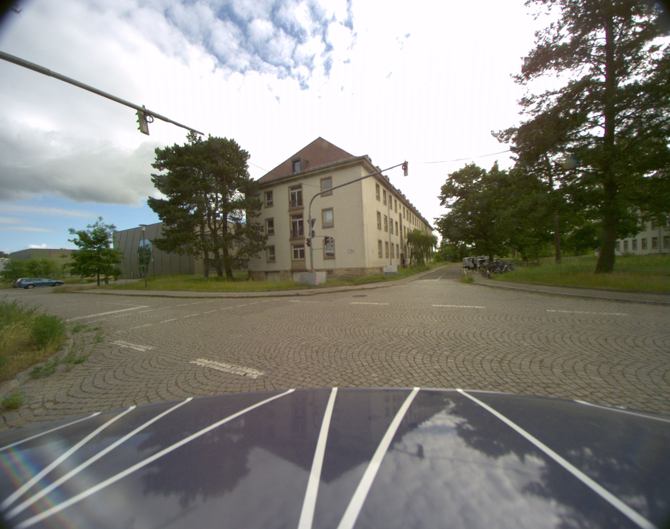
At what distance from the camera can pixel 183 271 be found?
39576 millimetres

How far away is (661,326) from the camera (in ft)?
17.5

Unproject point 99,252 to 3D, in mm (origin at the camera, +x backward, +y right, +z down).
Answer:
(-26012, -25263, -1274)

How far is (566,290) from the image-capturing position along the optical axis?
1099 cm

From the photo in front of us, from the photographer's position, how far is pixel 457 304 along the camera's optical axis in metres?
9.10

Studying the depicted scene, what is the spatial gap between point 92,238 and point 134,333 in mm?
28371

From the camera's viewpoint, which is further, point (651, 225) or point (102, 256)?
point (651, 225)

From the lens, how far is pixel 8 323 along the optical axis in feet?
19.9

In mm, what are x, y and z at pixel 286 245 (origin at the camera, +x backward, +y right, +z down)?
(-29578, -5941, -2333)

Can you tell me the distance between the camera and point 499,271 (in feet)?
67.7

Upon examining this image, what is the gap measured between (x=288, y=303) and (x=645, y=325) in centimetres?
1071

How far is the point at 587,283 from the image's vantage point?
11.8 m

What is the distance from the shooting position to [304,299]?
42.2 ft

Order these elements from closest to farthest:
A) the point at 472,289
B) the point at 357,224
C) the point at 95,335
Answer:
the point at 95,335
the point at 472,289
the point at 357,224

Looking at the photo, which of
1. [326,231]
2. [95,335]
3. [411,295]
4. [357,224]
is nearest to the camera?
[95,335]

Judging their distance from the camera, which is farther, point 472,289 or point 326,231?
point 326,231

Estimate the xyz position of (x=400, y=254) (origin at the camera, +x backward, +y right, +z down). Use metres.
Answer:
(-38.72, 10.55, -1.53)

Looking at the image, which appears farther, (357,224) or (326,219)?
(326,219)

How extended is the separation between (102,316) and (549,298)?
18.2 meters

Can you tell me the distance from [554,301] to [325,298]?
9268 millimetres

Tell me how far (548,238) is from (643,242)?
22808 mm

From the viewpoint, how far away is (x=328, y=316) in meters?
7.84

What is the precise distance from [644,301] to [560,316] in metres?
4.69
